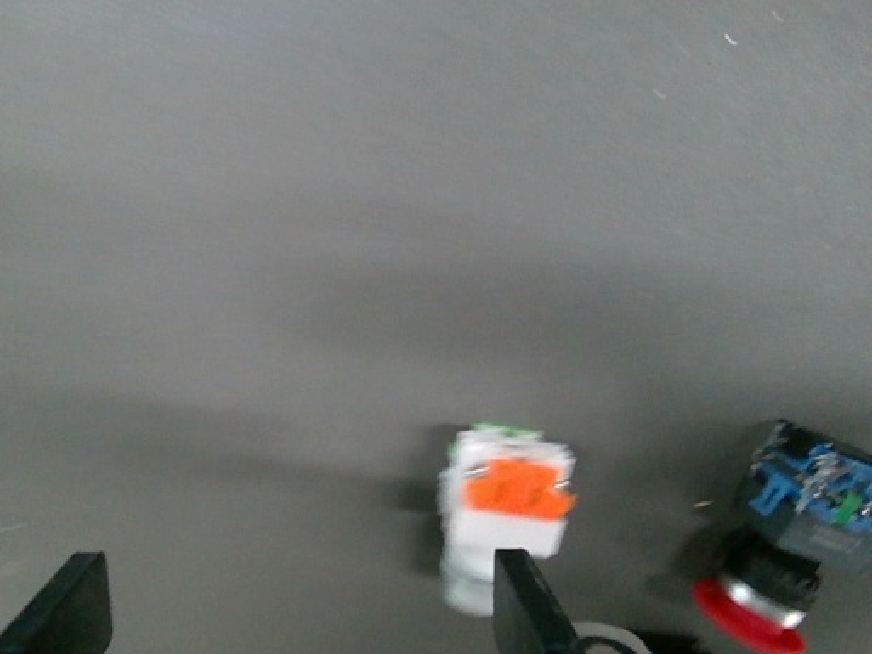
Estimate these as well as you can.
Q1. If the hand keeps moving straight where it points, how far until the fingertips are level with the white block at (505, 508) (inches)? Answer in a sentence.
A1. That'd be 2.2 inches.

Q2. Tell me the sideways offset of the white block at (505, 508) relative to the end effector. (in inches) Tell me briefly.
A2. From here, 2.5 inches to the right.

